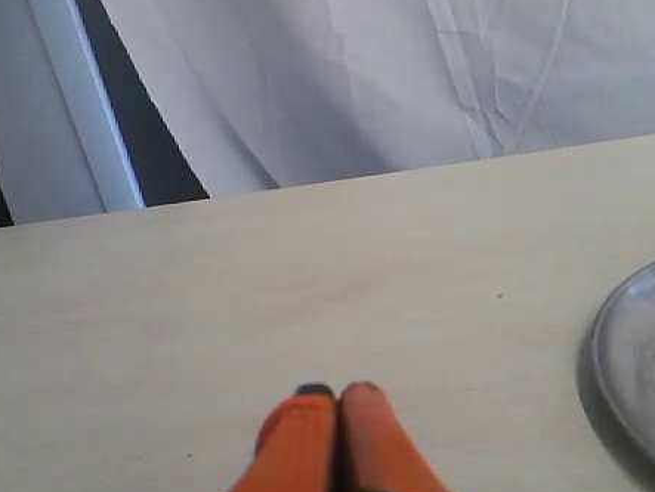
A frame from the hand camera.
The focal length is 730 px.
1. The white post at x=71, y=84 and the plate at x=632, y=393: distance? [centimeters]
77.6cm.
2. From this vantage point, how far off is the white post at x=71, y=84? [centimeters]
91.8cm.
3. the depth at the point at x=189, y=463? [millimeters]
389mm.
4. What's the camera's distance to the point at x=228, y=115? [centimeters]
82.1cm.
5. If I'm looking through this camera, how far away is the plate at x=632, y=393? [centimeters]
36.9cm.
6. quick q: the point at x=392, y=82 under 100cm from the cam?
Yes.
